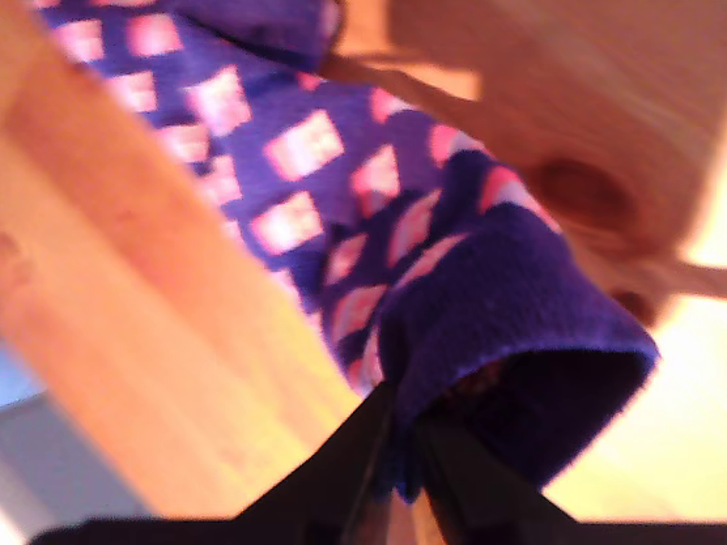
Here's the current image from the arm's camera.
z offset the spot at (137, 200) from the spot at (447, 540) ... 7.1 in.
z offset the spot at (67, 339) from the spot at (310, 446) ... 1.5 in.
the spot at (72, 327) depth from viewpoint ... 11.5 in.
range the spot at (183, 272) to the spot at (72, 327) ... 2.8 in.
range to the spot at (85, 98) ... 10.5 in.
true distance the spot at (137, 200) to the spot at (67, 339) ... 3.2 in.
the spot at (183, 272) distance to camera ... 10.4 in.
